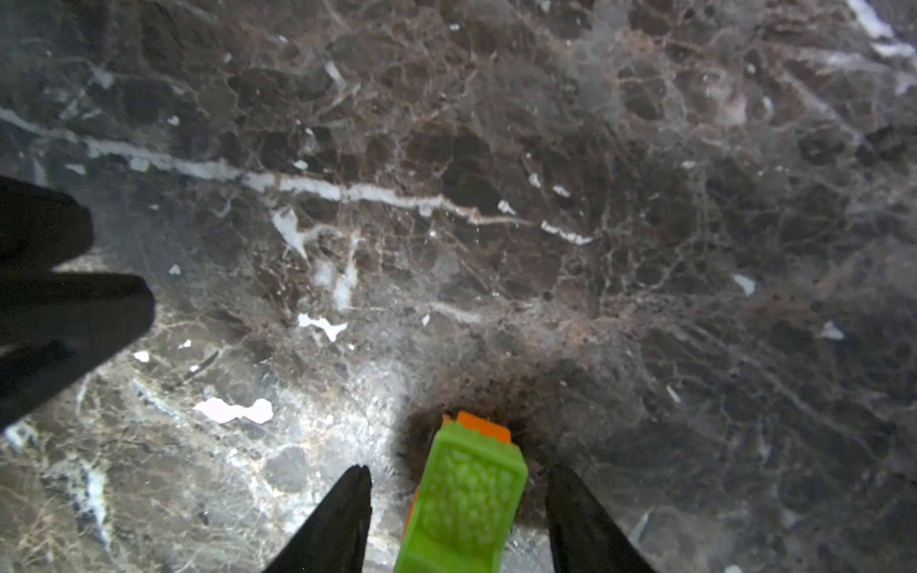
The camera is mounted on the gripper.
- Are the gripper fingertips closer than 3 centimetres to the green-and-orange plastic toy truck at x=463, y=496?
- Yes
